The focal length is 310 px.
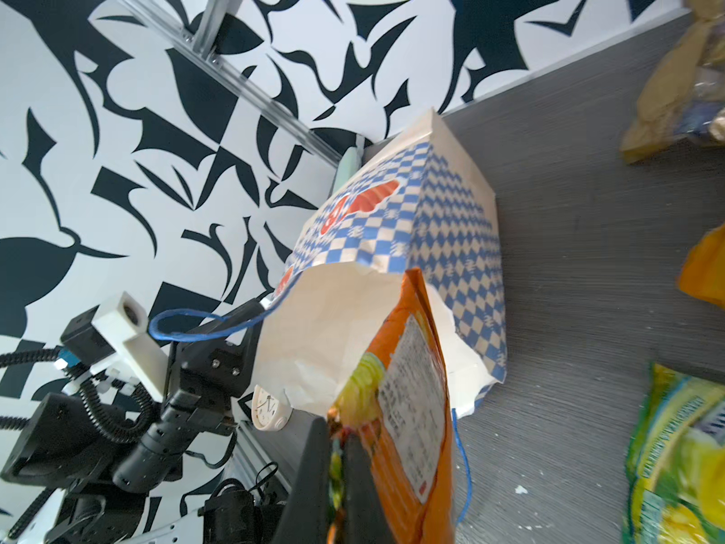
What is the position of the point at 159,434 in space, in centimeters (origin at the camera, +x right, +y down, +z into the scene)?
(-18.4, 13.8, 26.7)

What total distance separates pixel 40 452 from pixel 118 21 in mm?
742

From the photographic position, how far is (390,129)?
28.91 inches

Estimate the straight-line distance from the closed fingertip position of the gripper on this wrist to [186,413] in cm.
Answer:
21.9

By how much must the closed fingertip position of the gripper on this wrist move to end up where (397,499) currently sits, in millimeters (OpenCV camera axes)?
(15, 15, 0)

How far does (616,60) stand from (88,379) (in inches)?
25.58

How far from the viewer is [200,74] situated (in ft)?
2.266

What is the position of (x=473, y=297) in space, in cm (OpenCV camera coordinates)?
(9.6, 2.1, 26.9)

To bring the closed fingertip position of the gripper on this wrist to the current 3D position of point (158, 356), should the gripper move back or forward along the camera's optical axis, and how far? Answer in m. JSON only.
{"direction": "forward", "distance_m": 0.170}

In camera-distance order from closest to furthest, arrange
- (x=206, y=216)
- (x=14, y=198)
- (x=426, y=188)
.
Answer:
1. (x=426, y=188)
2. (x=14, y=198)
3. (x=206, y=216)

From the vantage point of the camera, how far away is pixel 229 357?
0.284 meters

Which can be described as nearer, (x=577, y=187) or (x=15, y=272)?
(x=577, y=187)

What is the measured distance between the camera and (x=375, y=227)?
9.31 inches

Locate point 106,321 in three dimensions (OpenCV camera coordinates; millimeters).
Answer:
(-195, 35, 223)

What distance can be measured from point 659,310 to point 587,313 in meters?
0.053

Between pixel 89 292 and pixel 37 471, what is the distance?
0.460 metres

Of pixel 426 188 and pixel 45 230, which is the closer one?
pixel 426 188

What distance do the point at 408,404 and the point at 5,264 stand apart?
29.71 inches

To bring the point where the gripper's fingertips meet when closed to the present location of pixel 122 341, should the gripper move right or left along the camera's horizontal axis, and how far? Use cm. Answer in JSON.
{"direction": "left", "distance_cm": 18.4}

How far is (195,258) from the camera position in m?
0.698

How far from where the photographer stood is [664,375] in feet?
0.840

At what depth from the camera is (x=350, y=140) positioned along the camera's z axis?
0.824 meters

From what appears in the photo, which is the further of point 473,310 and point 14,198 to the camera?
point 14,198

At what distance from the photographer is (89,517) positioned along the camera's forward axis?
288mm

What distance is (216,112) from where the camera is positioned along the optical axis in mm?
715

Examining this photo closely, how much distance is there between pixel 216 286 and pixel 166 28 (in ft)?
1.735

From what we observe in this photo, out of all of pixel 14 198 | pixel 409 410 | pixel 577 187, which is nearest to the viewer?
pixel 409 410
